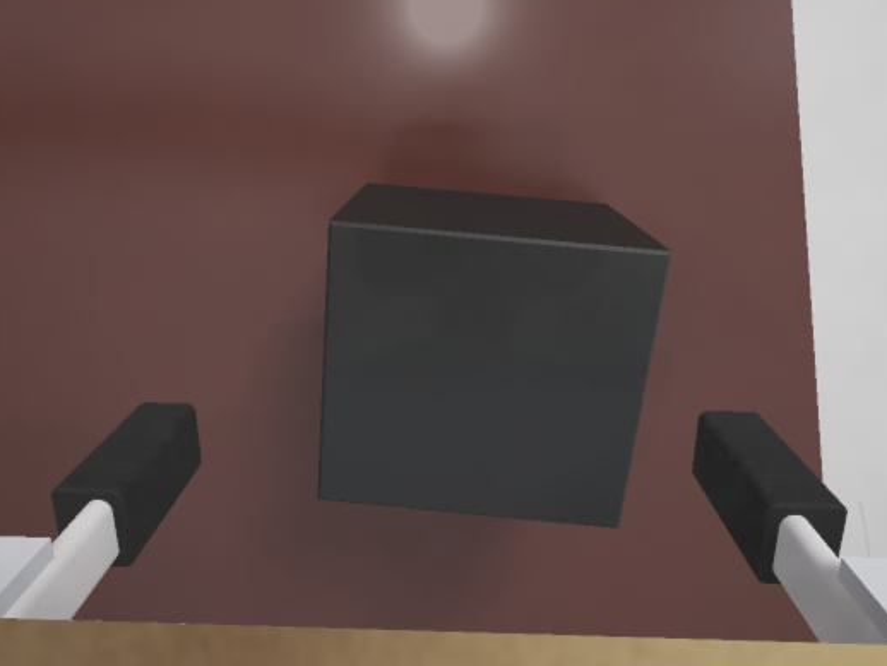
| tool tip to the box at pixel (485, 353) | 0.028 m |
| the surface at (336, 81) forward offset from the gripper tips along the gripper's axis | 0.082 m |
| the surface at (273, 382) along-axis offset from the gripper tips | 0.082 m |
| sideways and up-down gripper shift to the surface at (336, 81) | left 0.032 m; up 0.060 m |
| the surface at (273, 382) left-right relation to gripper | left |
